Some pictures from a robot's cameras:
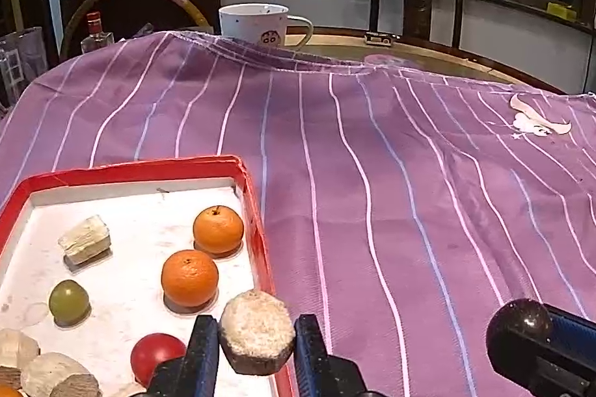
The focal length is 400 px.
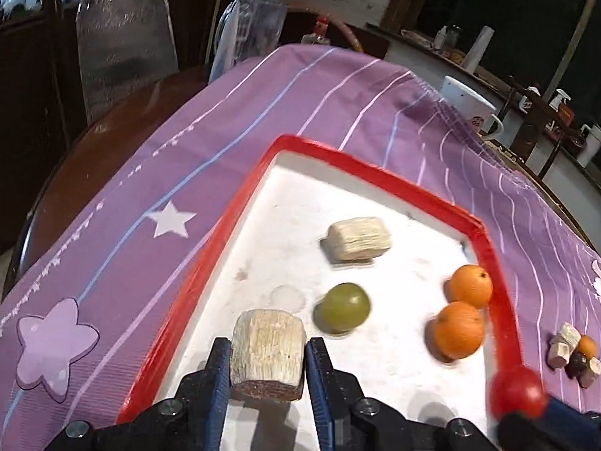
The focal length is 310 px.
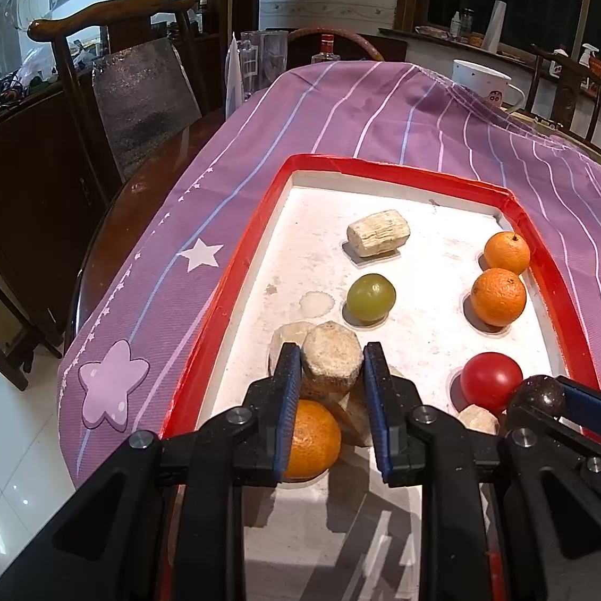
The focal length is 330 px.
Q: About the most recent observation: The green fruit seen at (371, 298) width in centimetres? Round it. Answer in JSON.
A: {"answer_cm": 3}
